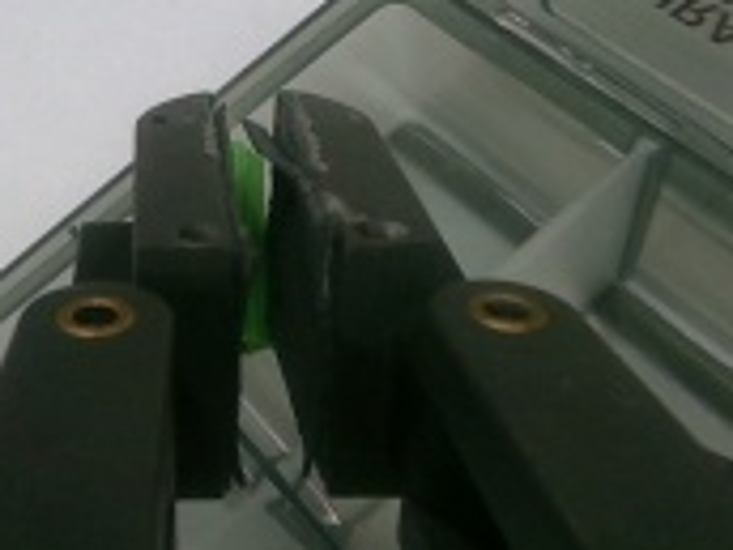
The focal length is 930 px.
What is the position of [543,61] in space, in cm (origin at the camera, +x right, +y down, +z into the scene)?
(2.4, -3.0, 13.3)

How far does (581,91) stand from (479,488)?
3.08 inches

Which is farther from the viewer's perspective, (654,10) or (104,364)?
(654,10)

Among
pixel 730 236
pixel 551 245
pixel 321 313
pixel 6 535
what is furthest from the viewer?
pixel 730 236

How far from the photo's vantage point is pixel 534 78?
13.7cm

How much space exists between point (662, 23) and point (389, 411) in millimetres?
122

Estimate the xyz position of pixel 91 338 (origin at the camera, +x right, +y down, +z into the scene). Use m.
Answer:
(-0.021, 0.005, 0.069)

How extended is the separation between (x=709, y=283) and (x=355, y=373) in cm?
9.4

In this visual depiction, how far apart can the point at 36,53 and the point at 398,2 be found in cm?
9.5

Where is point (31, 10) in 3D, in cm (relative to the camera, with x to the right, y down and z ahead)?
(-7.7, -6.1, 20.2)

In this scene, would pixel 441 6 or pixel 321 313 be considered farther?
pixel 441 6

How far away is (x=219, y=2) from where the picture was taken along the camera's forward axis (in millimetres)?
196

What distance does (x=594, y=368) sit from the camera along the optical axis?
7.1 cm

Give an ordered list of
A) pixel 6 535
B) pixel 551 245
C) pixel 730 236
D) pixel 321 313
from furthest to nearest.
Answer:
pixel 730 236 > pixel 551 245 > pixel 321 313 > pixel 6 535

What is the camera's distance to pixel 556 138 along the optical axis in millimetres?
170

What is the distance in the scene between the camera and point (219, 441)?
0.082 metres

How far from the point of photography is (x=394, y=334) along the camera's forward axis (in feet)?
0.266

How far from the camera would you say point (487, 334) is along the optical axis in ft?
0.240

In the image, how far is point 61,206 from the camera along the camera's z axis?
179 millimetres

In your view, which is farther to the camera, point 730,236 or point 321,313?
point 730,236

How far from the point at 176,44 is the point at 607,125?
0.322 ft

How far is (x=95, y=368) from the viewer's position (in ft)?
0.215
